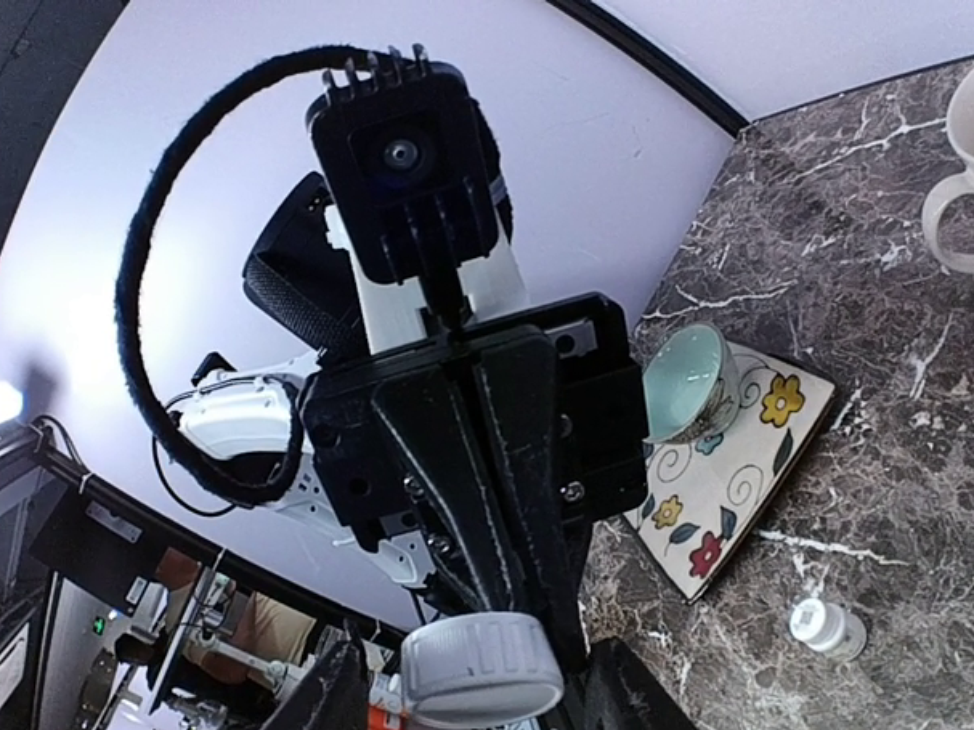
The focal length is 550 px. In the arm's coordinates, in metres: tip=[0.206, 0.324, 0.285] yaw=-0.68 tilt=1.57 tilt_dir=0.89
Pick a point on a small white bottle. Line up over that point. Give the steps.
Small white bottle: pixel (830, 629)
Where the gripper would land: (476, 665)
Error right in the image ≈ -0.009 m (measured parallel to the ground, though from here the point appears right of the landing spot)
Error up in the image ≈ 0.096 m
Image right, in the arm's axes = (cos(yaw), sin(yaw)) = (cos(-0.68), sin(-0.68)) = (0.778, -0.629)
Image up, in the arm's axes = (-sin(yaw), cos(yaw)) = (0.629, 0.778)
Move = error right · image right + error up · image up = -0.009 · (0.778, -0.629) + 0.096 · (0.629, 0.778) = (0.053, 0.080) m
Goal = tip + move = (0.206, 0.324) + (0.053, 0.080) = (0.259, 0.404) m
Length of the move = √(0.053² + 0.080²) = 0.096 m
Already lined up (within 0.02 m)? 0.096 ≥ 0.02, so no
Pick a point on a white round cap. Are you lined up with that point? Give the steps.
White round cap: pixel (480, 669)
Where the gripper would land: (476, 665)
Error right in the image ≈ 0.012 m
Error up in the image ≈ -0.010 m
Image right, in the arm's axes = (cos(yaw), sin(yaw)) = (cos(-0.68), sin(-0.68)) = (0.778, -0.629)
Image up, in the arm's axes = (-sin(yaw), cos(yaw)) = (0.629, 0.778)
Move = error right · image right + error up · image up = 0.012 · (0.778, -0.629) + (-0.010) · (0.629, 0.778) = (0.003, -0.015) m
Goal = tip + move = (0.206, 0.324) + (0.003, -0.015) = (0.209, 0.309) m
Length of the move = √(0.003² + (-0.015)²) = 0.015 m
Lined up (within 0.02 m)? 0.015 < 0.02, so yes
